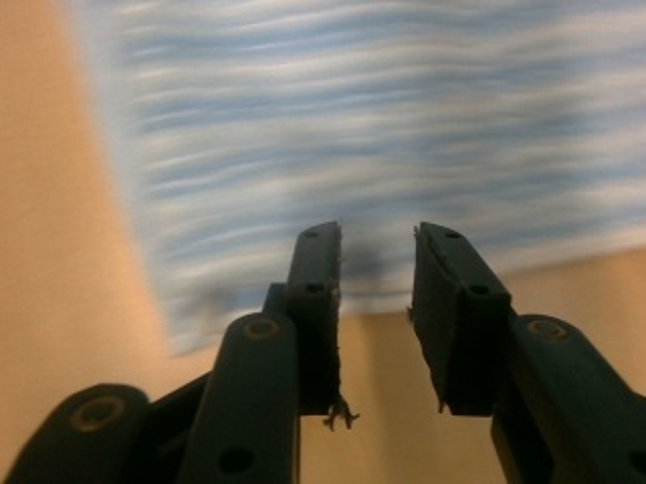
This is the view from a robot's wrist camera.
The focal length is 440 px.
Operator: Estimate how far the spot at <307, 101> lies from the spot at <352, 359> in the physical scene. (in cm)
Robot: 9.0 centimeters
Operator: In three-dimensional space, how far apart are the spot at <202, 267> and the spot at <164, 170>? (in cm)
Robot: 3.5 centimeters
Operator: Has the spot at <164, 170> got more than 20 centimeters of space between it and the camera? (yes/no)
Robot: no
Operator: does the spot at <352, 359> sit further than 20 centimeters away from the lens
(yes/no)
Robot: no
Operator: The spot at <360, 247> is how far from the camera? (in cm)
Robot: 15.0 centimeters
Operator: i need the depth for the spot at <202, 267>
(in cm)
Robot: 15.0 centimeters
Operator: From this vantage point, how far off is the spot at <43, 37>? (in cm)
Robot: 14.1 centimeters
